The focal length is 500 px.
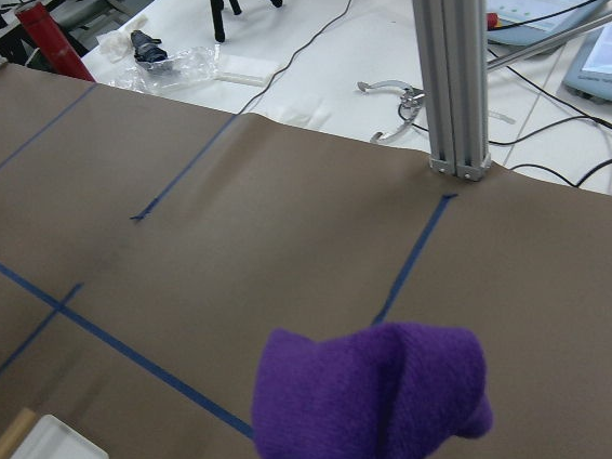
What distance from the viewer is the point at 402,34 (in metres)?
1.04

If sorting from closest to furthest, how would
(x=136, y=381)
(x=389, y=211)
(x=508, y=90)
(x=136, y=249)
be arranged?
(x=136, y=381) < (x=389, y=211) < (x=136, y=249) < (x=508, y=90)

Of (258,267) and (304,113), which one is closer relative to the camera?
(258,267)

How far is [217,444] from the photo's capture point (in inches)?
19.49

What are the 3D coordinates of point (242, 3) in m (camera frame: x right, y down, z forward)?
(-0.170, -0.607, 1.337)

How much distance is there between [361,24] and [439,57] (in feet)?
2.22

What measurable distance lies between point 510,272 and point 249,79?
76.2cm

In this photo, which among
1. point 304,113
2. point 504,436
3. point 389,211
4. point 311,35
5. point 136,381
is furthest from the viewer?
point 311,35

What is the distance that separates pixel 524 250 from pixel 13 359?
0.63 meters

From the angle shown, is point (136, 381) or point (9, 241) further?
point (9, 241)

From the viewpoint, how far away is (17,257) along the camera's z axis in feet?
2.52

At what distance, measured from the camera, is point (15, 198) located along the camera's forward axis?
0.87 m

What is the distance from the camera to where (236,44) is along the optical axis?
1.21 metres

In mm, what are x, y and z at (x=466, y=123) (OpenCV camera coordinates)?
(176, -116, 542)

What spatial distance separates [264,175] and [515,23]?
567mm

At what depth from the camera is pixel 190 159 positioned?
799 mm

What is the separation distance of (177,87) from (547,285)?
0.92 metres

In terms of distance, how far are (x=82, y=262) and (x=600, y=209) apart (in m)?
0.67

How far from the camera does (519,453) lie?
41.4cm

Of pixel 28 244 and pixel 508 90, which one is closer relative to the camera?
pixel 28 244

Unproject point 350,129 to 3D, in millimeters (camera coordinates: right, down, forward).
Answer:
(81, -181, 899)

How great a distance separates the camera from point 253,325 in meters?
0.57

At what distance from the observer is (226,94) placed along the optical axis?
1082 mm
